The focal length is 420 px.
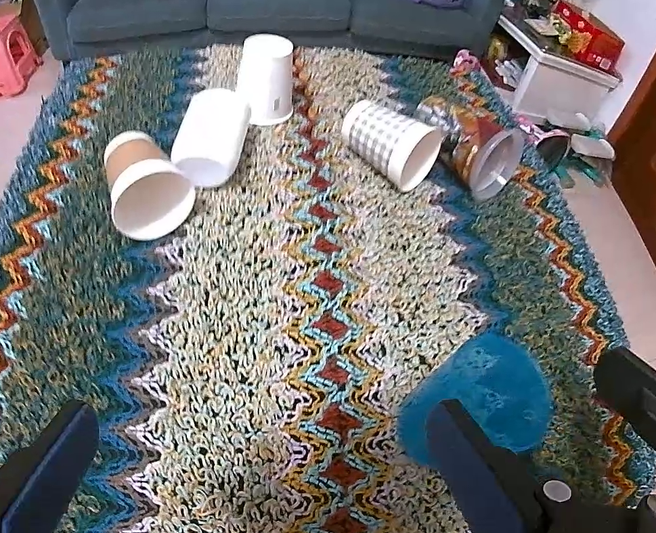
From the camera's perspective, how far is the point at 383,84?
1.775ft

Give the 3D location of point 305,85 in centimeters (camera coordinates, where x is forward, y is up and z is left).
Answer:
(50.9, 23.6, 2.3)

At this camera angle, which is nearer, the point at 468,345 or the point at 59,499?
the point at 59,499

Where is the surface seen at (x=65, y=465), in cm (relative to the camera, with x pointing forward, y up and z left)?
(7.3, -4.6, 5.9)

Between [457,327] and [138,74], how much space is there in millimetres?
492

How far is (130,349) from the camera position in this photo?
279 millimetres

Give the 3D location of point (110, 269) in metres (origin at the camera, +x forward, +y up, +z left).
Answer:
(0.310, -0.001, 0.178)

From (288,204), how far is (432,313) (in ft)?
0.537

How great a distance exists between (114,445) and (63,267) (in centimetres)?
16.0

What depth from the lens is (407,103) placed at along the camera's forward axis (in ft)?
1.713

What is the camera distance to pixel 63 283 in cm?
29.4

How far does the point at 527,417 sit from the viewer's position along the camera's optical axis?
19.7 cm

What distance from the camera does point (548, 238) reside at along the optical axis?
0.430m

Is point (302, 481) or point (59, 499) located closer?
point (59, 499)

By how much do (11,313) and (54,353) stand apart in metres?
0.062

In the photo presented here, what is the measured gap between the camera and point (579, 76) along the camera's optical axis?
151.2 cm

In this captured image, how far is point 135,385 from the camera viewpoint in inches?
10.41

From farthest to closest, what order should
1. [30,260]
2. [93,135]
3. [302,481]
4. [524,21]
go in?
[524,21], [93,135], [30,260], [302,481]

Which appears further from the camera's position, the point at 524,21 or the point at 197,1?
the point at 524,21

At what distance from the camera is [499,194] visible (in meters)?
0.448

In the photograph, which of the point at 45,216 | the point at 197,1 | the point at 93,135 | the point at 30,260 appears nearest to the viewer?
the point at 30,260

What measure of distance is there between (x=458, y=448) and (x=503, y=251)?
0.341 meters

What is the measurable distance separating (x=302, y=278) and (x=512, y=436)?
0.207 m
